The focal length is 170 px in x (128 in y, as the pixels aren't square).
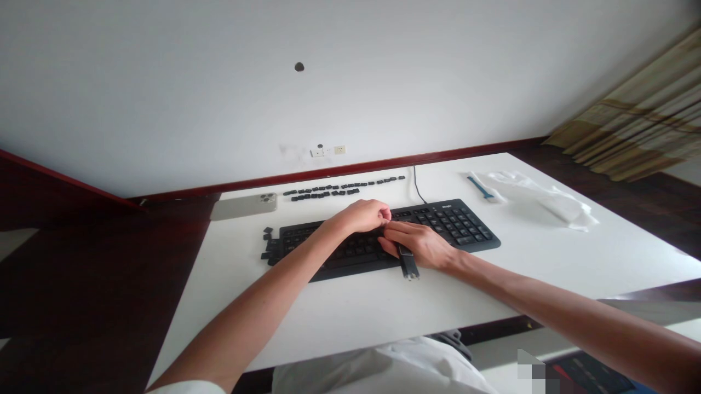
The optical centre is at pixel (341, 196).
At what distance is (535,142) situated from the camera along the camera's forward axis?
1.596 meters

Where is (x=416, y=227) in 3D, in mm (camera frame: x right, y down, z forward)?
(127, 69, 286)

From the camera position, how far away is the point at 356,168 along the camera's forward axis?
1.430 metres

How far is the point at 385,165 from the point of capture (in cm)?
145.2

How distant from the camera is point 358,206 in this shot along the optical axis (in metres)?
0.304

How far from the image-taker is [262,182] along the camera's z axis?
55.87 inches

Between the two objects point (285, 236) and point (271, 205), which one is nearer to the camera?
point (285, 236)

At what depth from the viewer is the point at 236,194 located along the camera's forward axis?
0.482m

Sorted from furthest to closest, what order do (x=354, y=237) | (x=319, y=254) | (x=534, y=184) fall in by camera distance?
(x=534, y=184) > (x=354, y=237) > (x=319, y=254)

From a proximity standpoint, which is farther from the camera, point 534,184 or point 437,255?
point 534,184

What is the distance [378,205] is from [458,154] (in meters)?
1.668

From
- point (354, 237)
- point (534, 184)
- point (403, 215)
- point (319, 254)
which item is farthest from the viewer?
point (534, 184)

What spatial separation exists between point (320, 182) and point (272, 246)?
9.64 inches

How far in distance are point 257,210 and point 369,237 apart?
29.6cm

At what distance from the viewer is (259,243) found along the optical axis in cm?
36.1

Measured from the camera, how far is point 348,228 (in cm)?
26.2

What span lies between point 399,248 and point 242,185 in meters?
1.482

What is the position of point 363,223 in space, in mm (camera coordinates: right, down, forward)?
(36, 59, 274)

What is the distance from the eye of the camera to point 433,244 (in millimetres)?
269

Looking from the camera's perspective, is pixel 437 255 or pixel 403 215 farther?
pixel 403 215

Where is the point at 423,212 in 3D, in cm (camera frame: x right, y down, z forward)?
(18.5, 4.8, 38.1)

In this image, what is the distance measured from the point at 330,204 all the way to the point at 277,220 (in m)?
0.139

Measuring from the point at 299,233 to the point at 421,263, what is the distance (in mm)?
242
